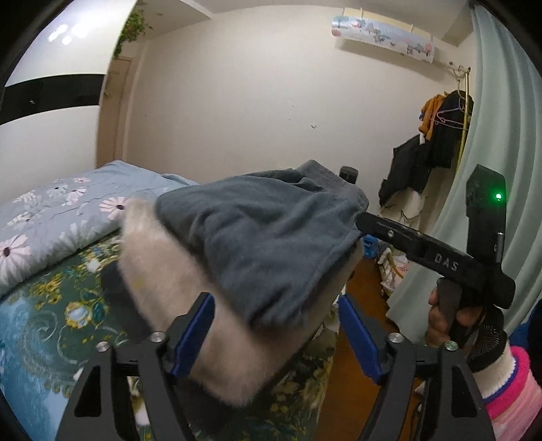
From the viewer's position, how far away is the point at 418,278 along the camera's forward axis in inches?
34.07

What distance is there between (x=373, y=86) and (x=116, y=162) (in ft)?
7.03

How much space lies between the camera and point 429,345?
149 millimetres

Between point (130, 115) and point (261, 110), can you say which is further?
point (130, 115)

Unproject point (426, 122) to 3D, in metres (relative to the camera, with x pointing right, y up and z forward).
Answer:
(1.095, 0.825, 1.009)

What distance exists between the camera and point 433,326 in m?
0.15

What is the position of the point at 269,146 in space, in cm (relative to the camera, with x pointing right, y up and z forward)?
(-3.2, 86.0, 182.5)

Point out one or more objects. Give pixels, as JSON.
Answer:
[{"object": "grey-blue knit garment", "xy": [268, 237]}, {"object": "cream fleecy garment", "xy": [187, 304]}]

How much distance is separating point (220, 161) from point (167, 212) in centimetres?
206.7

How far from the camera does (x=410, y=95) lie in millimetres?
1181

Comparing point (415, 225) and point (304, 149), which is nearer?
point (415, 225)

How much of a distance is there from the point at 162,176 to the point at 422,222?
1957 millimetres

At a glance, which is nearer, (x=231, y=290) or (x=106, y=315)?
(x=231, y=290)

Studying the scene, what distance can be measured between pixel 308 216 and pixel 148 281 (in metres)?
0.19

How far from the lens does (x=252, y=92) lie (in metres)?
1.65

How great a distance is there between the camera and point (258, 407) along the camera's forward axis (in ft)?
0.82

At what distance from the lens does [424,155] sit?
1124 millimetres

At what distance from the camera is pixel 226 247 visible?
15.6 centimetres
